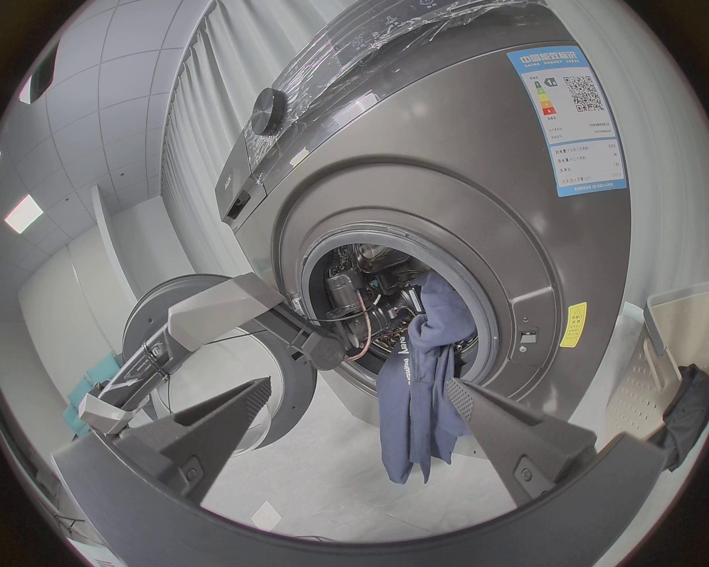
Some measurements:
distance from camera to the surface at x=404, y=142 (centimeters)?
About 13.3 cm.

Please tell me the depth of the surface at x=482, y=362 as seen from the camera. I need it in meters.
Approximately 0.204 m.

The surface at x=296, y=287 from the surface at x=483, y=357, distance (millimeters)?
Close to 328 mm.

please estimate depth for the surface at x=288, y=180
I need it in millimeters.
Maybe 217 mm.

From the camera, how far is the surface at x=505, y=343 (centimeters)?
It's about 17.6 cm away.

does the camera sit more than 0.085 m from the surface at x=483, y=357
Yes

